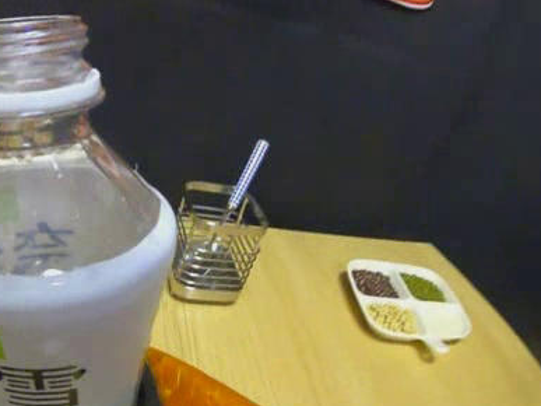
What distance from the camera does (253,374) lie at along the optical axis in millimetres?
361

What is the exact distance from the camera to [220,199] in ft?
1.540

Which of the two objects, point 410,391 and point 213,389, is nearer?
point 213,389

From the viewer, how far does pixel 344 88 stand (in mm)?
590

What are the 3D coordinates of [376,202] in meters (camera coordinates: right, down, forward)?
(0.162, 0.002, 0.677)

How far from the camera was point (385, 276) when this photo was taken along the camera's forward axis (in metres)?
0.546

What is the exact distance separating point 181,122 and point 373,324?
0.360 m

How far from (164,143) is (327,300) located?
302mm

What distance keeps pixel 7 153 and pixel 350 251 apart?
57.4cm

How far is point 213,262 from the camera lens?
0.427 meters

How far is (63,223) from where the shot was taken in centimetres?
7.6

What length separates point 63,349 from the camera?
0.079 m

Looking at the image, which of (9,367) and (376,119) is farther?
(376,119)

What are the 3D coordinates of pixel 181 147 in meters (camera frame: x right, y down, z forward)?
(-0.115, -0.082, 0.583)

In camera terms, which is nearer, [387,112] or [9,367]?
[9,367]

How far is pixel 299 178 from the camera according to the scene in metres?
0.633

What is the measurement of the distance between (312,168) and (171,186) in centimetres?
19.5
